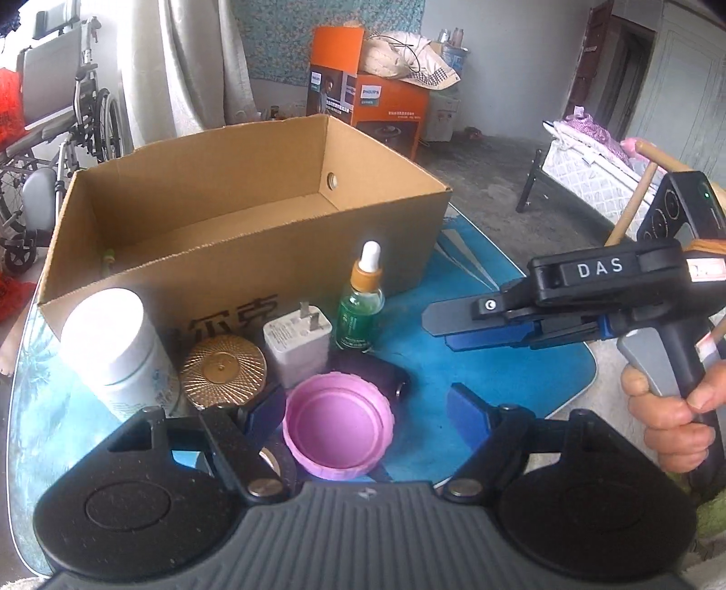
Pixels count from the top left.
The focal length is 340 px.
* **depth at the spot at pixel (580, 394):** 0.277m.
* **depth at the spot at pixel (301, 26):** 1.368m.
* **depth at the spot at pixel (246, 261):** 0.195m.
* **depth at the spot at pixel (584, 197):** 1.230m.
